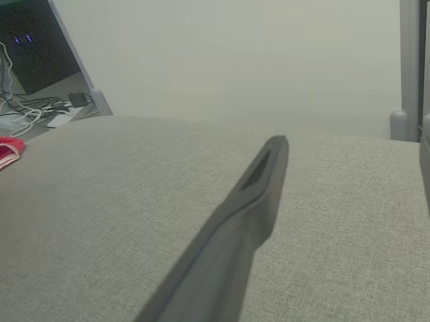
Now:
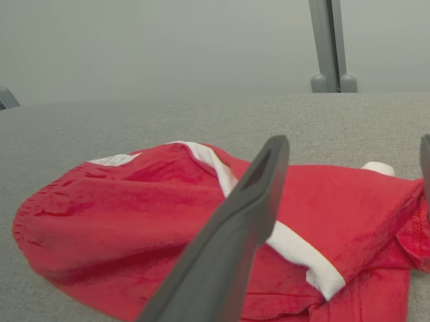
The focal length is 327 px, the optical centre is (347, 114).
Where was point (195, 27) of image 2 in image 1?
[278, 50]
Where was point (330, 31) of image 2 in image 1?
[419, 66]
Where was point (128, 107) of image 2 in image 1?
[205, 136]
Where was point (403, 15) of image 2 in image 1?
out of view
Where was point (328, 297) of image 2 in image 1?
out of view
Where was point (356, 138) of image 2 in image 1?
out of view
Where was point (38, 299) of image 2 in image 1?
out of view
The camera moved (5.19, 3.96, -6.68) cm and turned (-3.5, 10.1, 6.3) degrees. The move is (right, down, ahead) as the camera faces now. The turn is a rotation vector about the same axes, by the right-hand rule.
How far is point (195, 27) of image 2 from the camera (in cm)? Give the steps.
Same point in image 1: (278, 50)
Lens distortion: small
Without the rotation = (278, 50) rotated by (3.5, -10.1, -6.3) degrees = (205, 37)
Shift in x = 205 - 195 = 10 px
Pixels from centre = 205 - 347 = -142 px
Depth = (focal length × move right - pixels from centre × move ahead) / shift = (327 × 5.19 - (-142) × (-6.68)) / 10 = (1697.13 - 948.56) / 10 = 748.57 / 10 = 74.9 cm
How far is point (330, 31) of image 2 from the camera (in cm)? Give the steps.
Same point in image 1: (419, 66)
Lens distortion: small
Without the rotation = (419, 66) rotated by (3.5, -10.1, -6.3) degrees = (354, 42)
Shift in x = 354 - 330 = 24 px
Pixels from centre = 354 - 347 = 7 px
Depth = (focal length × move right - pixels from centre × move ahead) / shift = (327 × 5.19 - 7 × (-6.68)) / 24 = (1697.13 - (-46.76)) / 24 = 1743.89 / 24 = 72.7 cm
